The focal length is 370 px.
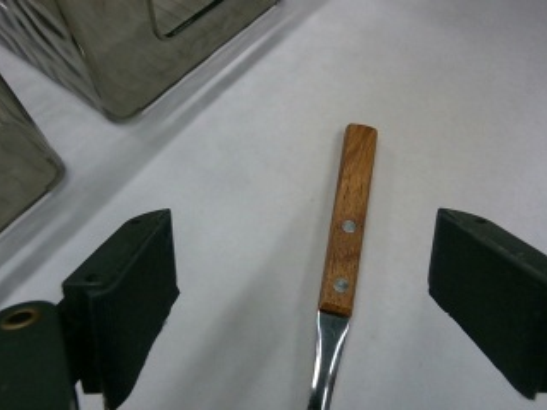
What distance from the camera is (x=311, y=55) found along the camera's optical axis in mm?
225

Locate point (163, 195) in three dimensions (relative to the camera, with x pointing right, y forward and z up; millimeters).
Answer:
(-51, 173, 4)

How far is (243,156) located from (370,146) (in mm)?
63

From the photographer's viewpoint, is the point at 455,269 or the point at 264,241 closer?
the point at 455,269

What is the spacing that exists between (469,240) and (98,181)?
0.16 m

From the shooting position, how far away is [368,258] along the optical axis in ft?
0.54

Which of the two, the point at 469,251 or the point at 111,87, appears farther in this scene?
the point at 111,87

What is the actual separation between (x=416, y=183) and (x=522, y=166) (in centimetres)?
6.3

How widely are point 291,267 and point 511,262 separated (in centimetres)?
9.9

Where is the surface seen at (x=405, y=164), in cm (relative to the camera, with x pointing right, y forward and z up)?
(6.9, 19.2, 2.1)

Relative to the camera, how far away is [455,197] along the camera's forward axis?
18.5 centimetres

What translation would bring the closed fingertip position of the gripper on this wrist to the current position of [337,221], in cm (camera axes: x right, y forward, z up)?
(1.8, 4.8, 0.1)

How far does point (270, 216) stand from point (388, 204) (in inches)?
2.28

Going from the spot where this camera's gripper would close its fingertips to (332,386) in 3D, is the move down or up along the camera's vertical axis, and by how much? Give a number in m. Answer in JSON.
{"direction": "down", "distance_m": 0.061}

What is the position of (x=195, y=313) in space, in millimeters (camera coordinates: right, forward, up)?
(-31, 149, -44)

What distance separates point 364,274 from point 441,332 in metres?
0.04

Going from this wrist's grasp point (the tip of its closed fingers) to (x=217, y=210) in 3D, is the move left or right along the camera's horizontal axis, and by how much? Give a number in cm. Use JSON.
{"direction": "left", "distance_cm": 3.5}

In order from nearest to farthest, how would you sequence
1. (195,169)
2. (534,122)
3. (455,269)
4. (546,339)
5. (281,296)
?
1. (546,339)
2. (455,269)
3. (281,296)
4. (195,169)
5. (534,122)

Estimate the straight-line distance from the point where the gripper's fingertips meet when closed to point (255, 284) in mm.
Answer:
53

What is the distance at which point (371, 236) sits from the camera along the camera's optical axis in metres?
0.17

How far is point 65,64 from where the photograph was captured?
170mm

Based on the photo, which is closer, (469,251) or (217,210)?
(469,251)

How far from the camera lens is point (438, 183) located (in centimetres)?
18.8

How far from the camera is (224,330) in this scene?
147 millimetres

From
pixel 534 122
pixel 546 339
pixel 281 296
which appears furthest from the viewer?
pixel 534 122

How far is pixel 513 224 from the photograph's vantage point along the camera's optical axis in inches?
7.08

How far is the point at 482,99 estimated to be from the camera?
0.718ft
